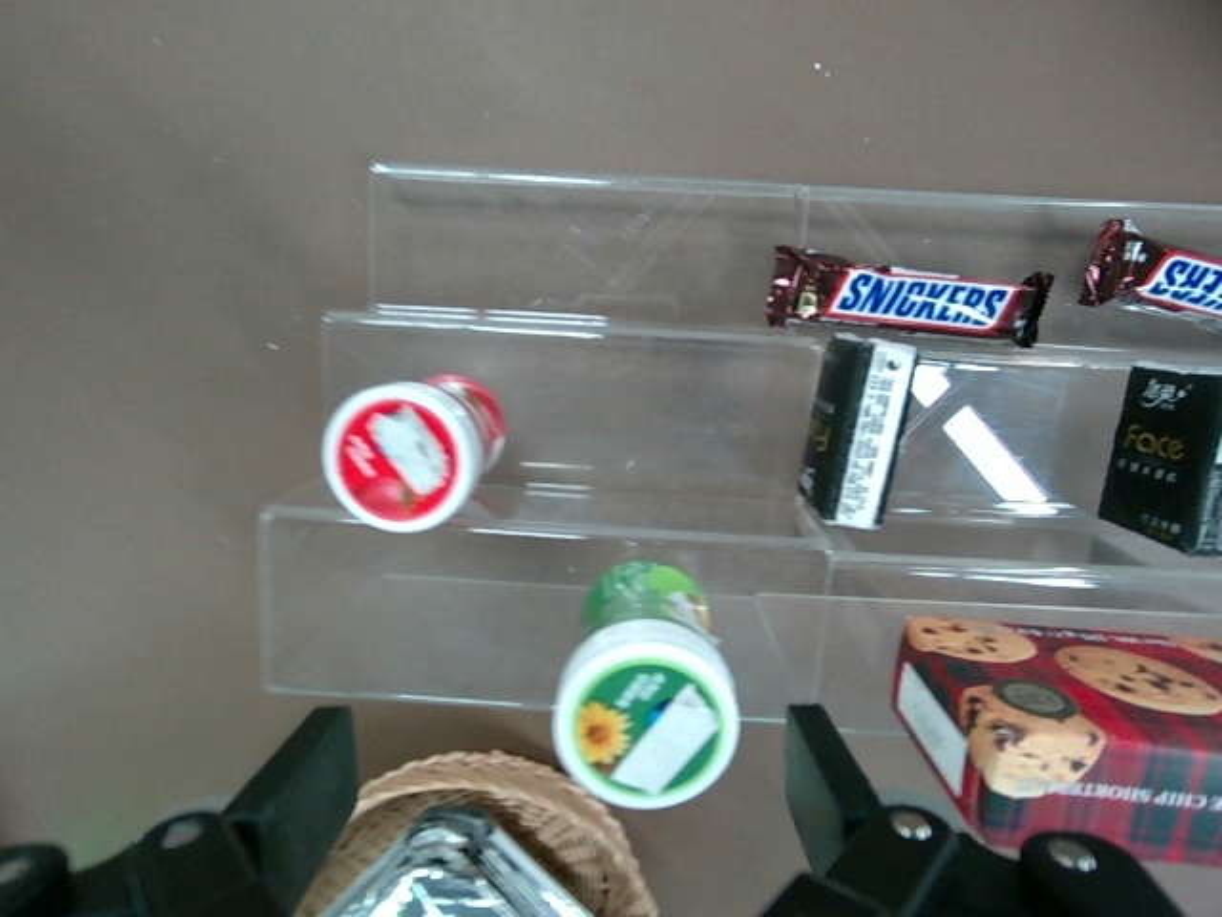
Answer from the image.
Question: If the red canister @ (407, 451) and the green gum @ (646, 698) swapped places, on which side of the red canister @ (407, 451) would the green gum @ (646, 698) then be in the image, right or left?
Answer: left

Question: If you pan a magnifier downward starting at the photo's top edge, which of the green gum @ (646, 698) or the red canister @ (407, 451) does it pass over first?
Answer: the red canister

Question: Seen from the camera, in which direction would pushing the red canister @ (407, 451) sideways never bring it nearer to the green gum @ (646, 698): right or left?
Answer: left

